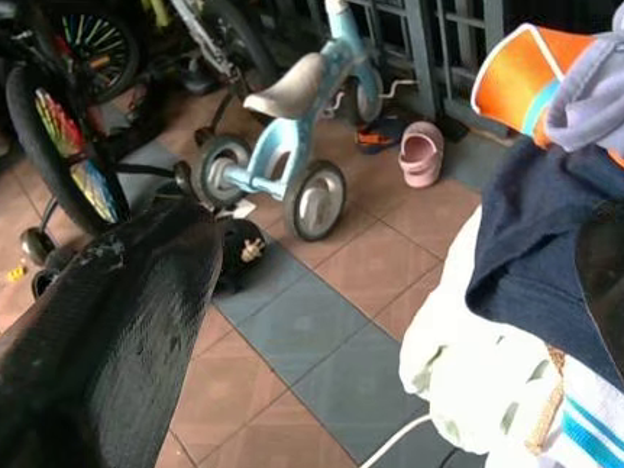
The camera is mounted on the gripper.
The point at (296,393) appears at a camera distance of 3.4 feet.
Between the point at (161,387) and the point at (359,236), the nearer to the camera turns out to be the point at (161,387).
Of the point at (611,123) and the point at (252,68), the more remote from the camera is the point at (252,68).
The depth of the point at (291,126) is 4.1 feet.
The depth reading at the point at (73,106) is 4.6 feet.
